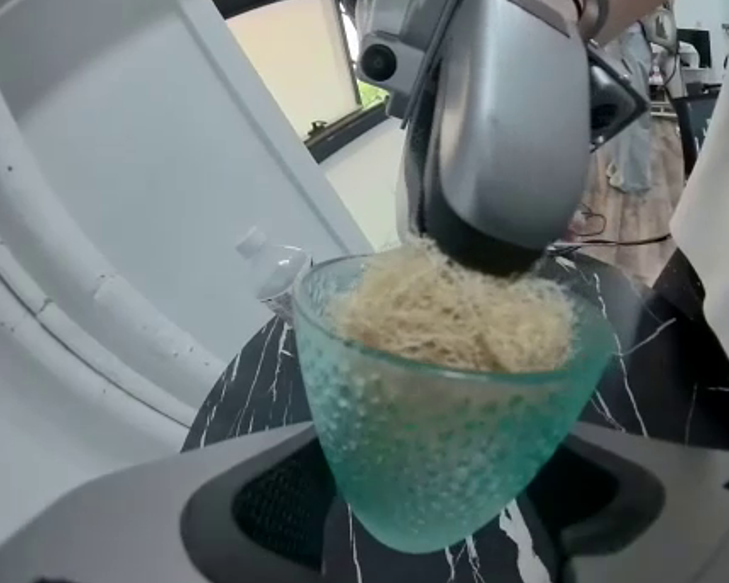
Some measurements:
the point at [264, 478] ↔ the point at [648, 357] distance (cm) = 27.8
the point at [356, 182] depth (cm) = 124.8
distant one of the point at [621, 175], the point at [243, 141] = point at [621, 175]
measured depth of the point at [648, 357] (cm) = 13.3
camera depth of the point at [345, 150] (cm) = 118.8
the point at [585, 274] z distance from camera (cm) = 22.4
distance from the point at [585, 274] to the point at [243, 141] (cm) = 88.6
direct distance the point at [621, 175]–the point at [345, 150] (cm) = 162.9
